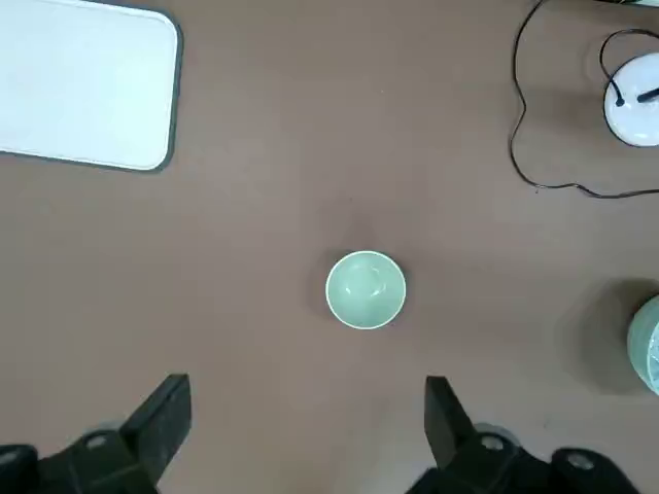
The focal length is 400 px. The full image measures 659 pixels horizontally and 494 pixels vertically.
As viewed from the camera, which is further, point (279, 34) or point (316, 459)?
point (316, 459)

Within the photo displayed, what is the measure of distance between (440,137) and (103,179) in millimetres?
540

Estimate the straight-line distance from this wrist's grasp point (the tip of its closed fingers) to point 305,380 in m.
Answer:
0.543

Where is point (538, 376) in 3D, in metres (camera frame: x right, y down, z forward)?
(0.350, 0.209, 0.671)

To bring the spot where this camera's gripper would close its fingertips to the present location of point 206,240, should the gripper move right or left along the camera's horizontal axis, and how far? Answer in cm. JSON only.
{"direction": "left", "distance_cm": 19.3}

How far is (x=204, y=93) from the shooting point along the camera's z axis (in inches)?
24.44

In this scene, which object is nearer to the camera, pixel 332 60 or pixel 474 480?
pixel 474 480

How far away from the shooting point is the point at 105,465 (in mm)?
85

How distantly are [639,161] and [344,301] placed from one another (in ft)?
1.713

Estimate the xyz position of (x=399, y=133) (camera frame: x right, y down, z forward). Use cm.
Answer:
(10.7, -18.8, 62.8)

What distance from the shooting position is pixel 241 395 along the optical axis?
2.214 ft

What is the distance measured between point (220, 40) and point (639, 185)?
0.702 metres

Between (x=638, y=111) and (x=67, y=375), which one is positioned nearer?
(x=638, y=111)

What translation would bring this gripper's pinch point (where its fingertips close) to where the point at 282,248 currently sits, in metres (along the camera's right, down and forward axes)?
(-0.070, -0.057, 0.492)

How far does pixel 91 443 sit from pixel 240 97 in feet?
1.990

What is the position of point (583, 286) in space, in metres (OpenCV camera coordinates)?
(0.416, 0.056, 0.655)

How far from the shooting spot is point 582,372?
670 millimetres

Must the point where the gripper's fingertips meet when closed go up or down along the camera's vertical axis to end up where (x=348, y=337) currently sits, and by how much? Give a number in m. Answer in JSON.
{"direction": "down", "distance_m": 0.090}

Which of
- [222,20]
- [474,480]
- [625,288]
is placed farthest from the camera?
[625,288]

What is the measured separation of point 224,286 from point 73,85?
0.389 m

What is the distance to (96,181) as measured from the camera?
63.5 cm

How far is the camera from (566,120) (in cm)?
62.6

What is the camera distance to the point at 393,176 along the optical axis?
0.636 metres

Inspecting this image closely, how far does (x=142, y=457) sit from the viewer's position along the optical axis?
0.353ft

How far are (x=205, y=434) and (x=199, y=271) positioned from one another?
285 millimetres

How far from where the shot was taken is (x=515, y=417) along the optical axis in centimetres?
67.8

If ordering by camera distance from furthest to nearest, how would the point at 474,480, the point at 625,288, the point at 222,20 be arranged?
the point at 625,288
the point at 222,20
the point at 474,480
